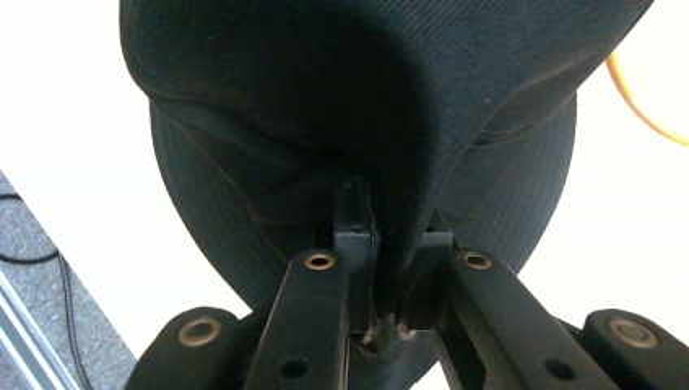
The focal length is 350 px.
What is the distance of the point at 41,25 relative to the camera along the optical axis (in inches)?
7.88

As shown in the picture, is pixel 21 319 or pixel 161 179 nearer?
pixel 161 179

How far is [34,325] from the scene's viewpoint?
0.81 meters

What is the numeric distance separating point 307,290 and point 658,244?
0.25 metres

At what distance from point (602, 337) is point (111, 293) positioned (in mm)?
236

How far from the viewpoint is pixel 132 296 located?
20.6 cm

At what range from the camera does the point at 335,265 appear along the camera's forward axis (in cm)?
7.5

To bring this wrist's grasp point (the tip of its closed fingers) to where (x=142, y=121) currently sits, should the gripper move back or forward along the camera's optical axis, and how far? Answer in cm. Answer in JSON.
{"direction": "forward", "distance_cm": 9.0}

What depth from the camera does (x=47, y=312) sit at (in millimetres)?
809

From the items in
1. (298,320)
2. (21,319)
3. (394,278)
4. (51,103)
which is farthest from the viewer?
(21,319)

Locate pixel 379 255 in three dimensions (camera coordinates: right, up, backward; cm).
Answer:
(0.8, -1.4, -8.4)

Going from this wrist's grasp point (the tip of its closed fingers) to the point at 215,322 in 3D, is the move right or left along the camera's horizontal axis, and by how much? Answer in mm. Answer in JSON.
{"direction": "left", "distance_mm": 32}

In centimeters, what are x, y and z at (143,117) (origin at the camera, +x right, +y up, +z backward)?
(-11.7, 4.5, -20.4)

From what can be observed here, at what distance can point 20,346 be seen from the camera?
2.658 ft

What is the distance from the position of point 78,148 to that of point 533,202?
0.869 ft

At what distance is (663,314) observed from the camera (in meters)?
0.22

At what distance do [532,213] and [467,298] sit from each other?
0.16 m

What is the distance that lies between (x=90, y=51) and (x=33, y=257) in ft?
2.81

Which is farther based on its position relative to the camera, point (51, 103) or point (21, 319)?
point (21, 319)

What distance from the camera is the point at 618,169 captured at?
0.22 meters

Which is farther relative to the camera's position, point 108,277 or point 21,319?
point 21,319

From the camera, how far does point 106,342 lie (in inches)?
32.17

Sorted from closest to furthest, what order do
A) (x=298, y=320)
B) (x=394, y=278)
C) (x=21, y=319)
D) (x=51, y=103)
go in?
(x=298, y=320), (x=394, y=278), (x=51, y=103), (x=21, y=319)

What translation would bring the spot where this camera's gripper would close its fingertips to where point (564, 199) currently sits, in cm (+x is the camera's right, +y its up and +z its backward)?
(12.5, 0.5, -10.1)

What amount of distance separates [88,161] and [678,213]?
35.8cm

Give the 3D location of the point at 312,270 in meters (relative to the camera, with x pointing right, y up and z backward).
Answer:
(-0.007, -0.016, -0.073)

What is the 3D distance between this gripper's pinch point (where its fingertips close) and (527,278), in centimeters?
15.0
